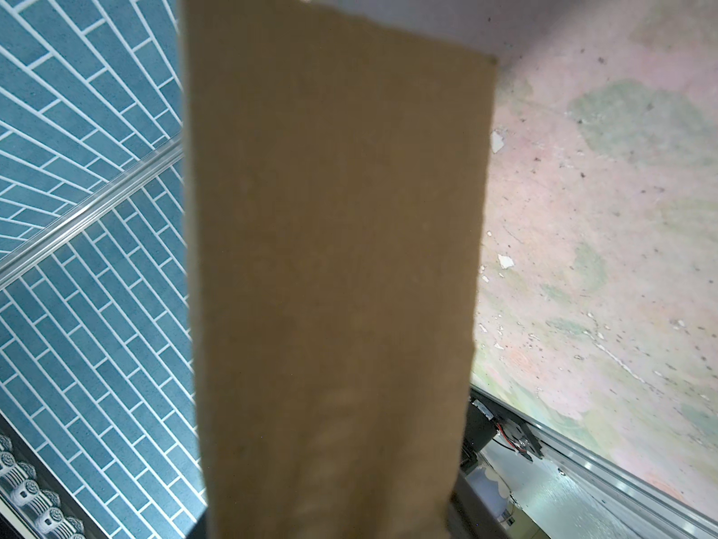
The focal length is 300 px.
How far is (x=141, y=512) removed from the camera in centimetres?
67.1

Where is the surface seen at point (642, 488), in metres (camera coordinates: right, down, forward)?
(0.257, 0.186, 0.284)

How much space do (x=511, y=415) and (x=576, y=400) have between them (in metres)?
0.188

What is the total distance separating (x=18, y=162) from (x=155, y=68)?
0.268 meters

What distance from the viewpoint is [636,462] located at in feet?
0.874

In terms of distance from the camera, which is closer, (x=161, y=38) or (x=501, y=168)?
(x=501, y=168)

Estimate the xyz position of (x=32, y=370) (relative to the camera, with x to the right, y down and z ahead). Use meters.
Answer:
(-0.750, 0.216, 0.642)

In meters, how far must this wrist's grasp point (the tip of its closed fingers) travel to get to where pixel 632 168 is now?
0.159

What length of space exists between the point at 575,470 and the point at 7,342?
1098mm

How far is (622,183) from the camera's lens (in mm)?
143

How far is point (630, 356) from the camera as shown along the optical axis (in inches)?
7.88

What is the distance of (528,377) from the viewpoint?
338 millimetres

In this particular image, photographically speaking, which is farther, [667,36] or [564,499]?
[564,499]

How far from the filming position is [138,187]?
69.9cm

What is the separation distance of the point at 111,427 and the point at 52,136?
58.9 centimetres

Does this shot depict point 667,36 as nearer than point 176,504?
Yes

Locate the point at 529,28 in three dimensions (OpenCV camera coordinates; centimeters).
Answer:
(7.1, -9.4, 13.7)

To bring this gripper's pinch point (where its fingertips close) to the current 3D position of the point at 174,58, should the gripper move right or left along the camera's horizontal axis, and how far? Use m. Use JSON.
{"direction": "left", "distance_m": 0.326}

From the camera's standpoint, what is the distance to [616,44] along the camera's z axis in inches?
4.64

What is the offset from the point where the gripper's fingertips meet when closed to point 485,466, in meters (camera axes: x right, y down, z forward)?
(0.336, 0.428, 0.709)

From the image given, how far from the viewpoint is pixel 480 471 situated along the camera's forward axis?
796 millimetres

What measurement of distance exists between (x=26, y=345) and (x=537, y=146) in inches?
39.47

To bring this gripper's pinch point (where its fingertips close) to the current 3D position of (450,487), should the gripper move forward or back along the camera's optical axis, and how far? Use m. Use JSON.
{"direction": "back", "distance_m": 0.019}

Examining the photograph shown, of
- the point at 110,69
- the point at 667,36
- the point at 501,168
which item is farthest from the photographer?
the point at 110,69

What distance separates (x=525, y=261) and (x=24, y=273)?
98.0 centimetres

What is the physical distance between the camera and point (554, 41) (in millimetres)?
133

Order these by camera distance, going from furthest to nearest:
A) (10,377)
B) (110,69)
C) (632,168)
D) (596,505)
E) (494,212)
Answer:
(10,377) → (110,69) → (596,505) → (494,212) → (632,168)
